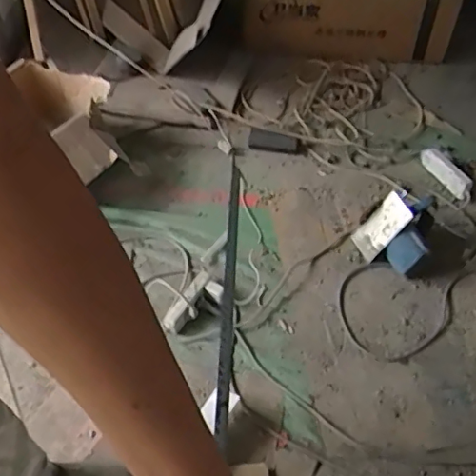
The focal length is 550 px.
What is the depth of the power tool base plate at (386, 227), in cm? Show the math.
Opposite edges: (408, 199), (358, 251)
Actual span ≈ 18.6 cm
Span in the image = √((408 − 358)² + (251 − 199)²) = 72 px
Depth = focal length × actual span / span in the image = 550 × 18.6 / 72 = 142.1 cm
